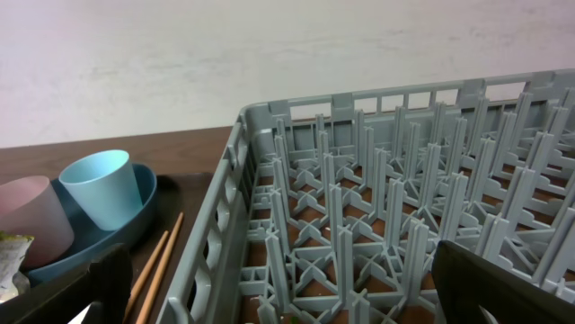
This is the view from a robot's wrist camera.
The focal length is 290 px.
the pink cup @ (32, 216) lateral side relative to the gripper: Left
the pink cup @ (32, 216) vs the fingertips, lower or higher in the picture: Higher
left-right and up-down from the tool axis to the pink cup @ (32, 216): Left: 26.3 cm, then down: 10.6 cm
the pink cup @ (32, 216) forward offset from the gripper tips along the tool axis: 17.5 cm
